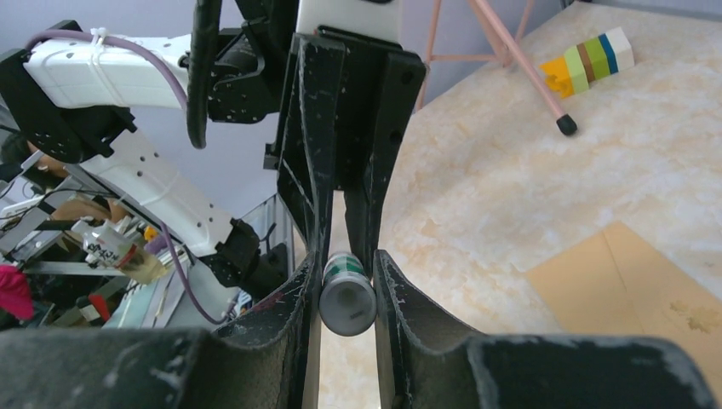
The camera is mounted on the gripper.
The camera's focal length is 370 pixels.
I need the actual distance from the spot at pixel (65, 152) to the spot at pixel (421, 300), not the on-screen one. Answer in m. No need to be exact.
0.47 m.

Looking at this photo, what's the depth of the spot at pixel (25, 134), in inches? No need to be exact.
15 in.

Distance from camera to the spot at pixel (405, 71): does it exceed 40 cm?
No.

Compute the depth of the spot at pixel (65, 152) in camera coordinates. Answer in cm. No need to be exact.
40 cm.

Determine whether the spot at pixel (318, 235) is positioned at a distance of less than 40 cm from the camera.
Yes.

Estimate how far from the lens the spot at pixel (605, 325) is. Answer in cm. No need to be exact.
32 cm.

